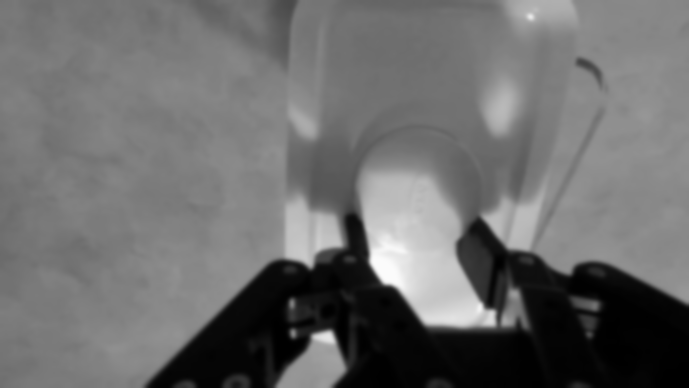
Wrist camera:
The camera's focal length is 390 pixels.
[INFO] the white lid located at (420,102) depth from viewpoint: 180 mm
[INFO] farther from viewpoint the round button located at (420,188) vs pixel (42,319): pixel (42,319)
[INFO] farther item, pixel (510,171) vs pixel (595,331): pixel (510,171)
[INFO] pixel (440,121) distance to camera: 184 mm
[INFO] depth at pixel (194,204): 374 mm
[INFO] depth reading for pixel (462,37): 170 mm
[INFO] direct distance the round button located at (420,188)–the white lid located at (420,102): 40 mm
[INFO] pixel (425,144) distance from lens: 177 mm
